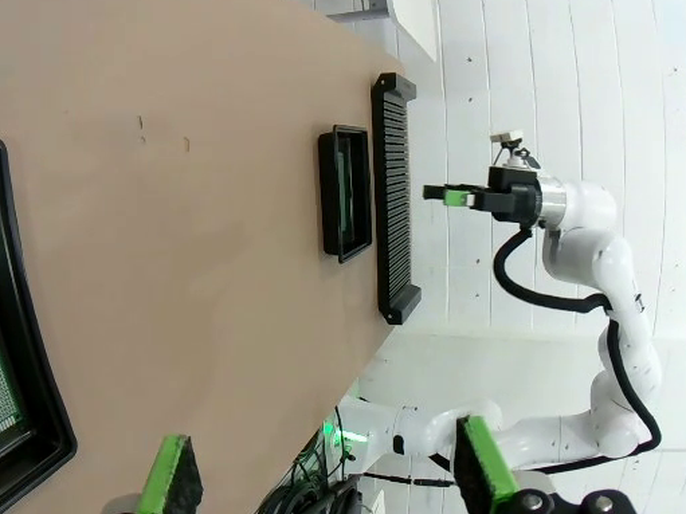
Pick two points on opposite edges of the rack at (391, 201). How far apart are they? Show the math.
True size ≈ 47.5 cm
Opposite edges: (392, 72), (399, 323)
Size in pixels = sqrt((399 - 392)^2 + (323 - 72)^2) = 251 px
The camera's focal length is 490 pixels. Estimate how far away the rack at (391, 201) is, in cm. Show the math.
Depth = focal length * true size / size in pixels = 490 * 47.5 / 251 = 92.7 cm
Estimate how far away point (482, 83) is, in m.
1.871
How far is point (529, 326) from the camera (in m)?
2.000
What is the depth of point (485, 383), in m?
2.108
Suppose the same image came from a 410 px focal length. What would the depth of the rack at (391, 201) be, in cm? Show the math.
Depth = focal length * true size / size in pixels = 410 * 47.5 / 251 = 77.6 cm
